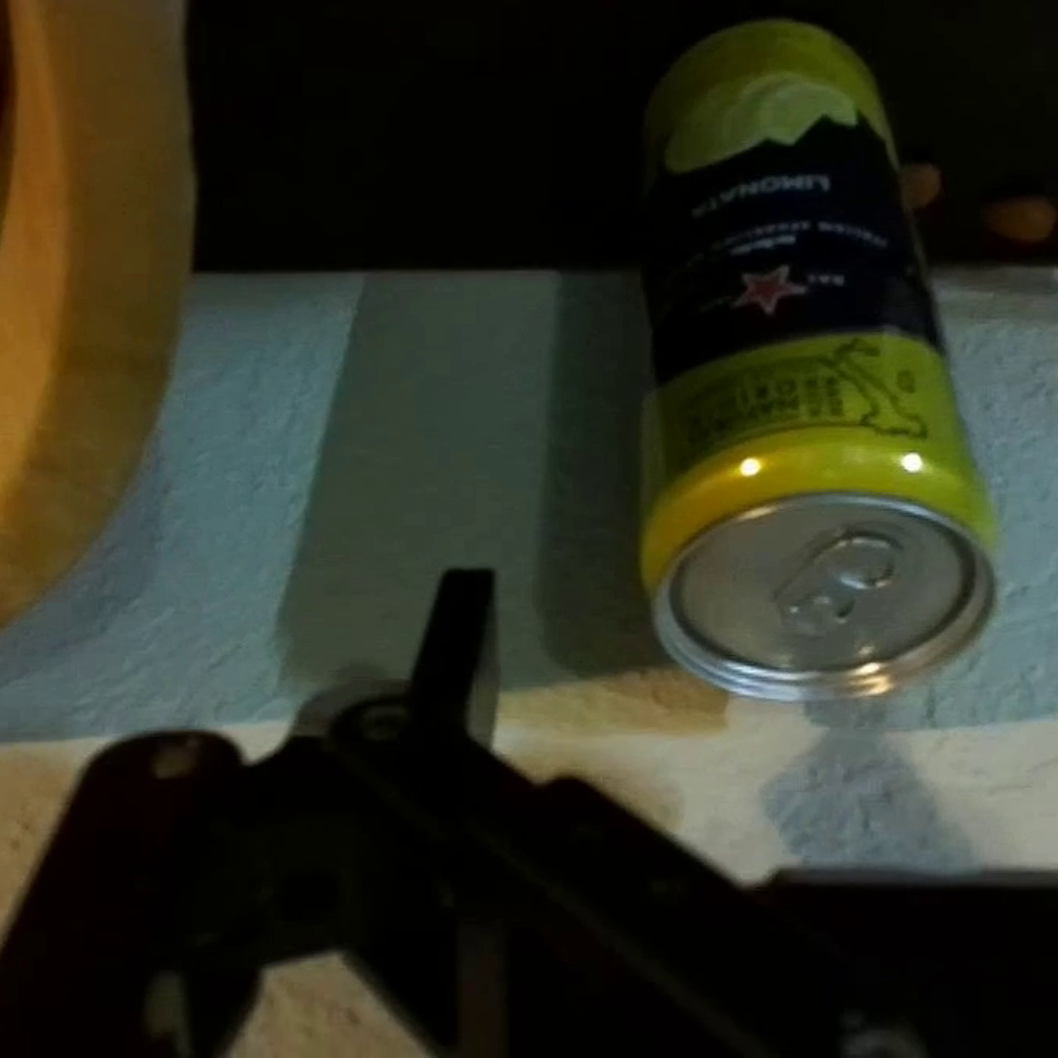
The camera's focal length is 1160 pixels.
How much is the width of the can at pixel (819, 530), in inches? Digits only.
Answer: 1.9
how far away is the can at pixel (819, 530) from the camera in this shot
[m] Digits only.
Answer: 0.171
